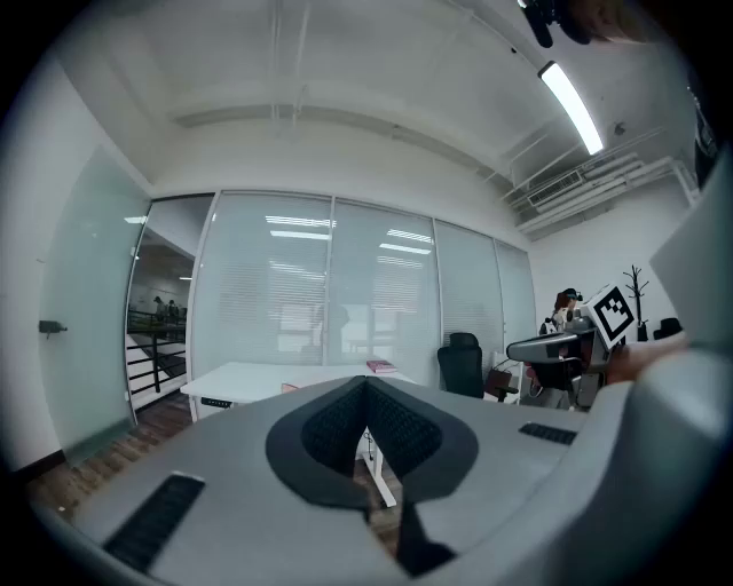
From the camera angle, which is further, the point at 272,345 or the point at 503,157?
the point at 503,157

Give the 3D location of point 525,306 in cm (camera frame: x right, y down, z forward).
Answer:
(245.8, 19.8, 209.2)

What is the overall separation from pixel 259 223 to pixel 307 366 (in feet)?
4.034

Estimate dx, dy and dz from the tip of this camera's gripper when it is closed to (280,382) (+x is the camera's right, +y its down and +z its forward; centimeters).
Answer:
(-46.6, 43.3, 71.4)

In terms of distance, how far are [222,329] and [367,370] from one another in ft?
3.709

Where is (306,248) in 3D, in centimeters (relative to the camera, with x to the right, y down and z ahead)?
(-48.1, -36.8, 136.7)

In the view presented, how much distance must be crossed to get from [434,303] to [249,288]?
163.8 cm

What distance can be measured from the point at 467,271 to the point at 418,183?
1189mm

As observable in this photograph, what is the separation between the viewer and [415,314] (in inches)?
60.99

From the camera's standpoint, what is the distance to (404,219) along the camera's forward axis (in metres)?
1.682

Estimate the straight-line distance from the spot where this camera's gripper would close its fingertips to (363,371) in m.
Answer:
1.154

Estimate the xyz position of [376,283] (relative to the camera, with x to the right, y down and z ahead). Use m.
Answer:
(0.100, -0.087, 1.492)

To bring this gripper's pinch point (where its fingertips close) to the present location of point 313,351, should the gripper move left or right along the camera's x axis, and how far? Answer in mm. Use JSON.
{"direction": "left", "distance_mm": 402}

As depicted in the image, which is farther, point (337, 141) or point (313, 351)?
point (337, 141)

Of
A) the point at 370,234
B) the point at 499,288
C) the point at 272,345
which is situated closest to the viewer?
the point at 272,345

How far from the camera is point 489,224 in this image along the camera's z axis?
2075mm

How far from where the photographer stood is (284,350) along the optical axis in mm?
1205

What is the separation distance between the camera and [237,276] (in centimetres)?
117.5

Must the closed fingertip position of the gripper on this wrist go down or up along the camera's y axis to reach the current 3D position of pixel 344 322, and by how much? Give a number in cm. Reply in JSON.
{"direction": "down", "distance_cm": 17.9}

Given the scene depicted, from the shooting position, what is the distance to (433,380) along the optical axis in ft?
4.945

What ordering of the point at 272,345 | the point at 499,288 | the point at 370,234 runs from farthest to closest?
the point at 499,288 > the point at 370,234 > the point at 272,345

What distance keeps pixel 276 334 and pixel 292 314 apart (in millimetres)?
199

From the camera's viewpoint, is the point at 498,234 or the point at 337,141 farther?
the point at 498,234

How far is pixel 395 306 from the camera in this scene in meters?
1.509

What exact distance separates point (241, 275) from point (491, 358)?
107.88 inches

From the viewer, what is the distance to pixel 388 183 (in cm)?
168.4

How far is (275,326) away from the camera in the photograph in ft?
3.977
